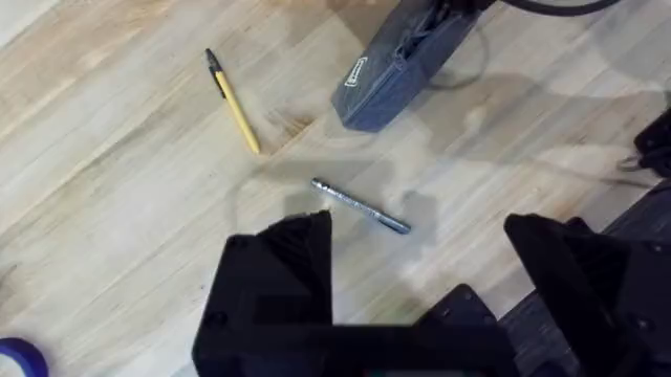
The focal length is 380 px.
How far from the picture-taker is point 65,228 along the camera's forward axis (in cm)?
48.2

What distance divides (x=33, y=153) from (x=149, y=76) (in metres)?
0.174

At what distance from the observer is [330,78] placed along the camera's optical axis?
0.497m

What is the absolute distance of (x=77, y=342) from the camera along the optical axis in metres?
0.483

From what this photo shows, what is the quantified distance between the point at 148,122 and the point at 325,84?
231mm

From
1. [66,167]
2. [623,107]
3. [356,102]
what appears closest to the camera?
[356,102]

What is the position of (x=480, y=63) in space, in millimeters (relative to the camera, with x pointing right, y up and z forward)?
(197, 171, 507)

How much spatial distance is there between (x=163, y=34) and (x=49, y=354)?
1.412 feet

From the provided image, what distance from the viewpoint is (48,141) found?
0.481 m

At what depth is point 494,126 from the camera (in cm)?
50.8

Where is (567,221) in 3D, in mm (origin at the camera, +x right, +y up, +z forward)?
(314, -39, 510)

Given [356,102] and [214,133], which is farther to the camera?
[214,133]

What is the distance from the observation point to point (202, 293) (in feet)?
1.608

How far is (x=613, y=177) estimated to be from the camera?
0.515 meters

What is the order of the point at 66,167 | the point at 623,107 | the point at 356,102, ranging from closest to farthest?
the point at 356,102
the point at 66,167
the point at 623,107

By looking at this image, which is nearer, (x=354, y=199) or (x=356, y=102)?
(x=356, y=102)

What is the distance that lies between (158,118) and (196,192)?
105mm

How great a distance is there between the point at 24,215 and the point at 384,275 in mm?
463

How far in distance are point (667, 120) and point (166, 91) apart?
0.659m

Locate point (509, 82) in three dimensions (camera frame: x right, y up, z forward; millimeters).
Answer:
(235, 147, 509)

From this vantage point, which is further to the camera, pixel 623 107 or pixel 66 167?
pixel 623 107

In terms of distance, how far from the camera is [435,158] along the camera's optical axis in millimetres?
504

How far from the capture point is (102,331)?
484 mm
